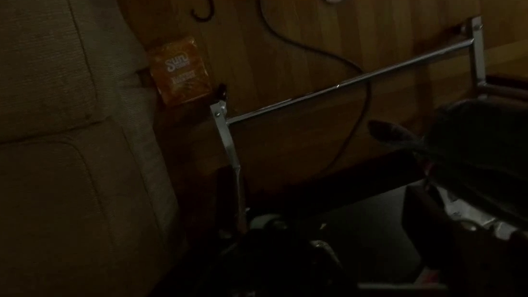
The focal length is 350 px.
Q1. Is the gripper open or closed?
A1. Too dark to tell.

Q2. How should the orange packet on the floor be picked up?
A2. Gently, without crushing or tearing it.

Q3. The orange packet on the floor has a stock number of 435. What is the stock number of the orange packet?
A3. The orange packet's stock number is 435.

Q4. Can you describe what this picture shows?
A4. It is a dim view of a wooden floor with a couch on the left, an orange packet beside it, a metal frame with a shiny bar, a dark cable, and dark objects at the lower right.

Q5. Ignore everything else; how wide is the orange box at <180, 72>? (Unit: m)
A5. My estimate is 0.143 m.

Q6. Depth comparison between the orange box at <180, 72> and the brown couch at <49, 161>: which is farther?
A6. Looks like the orange box.

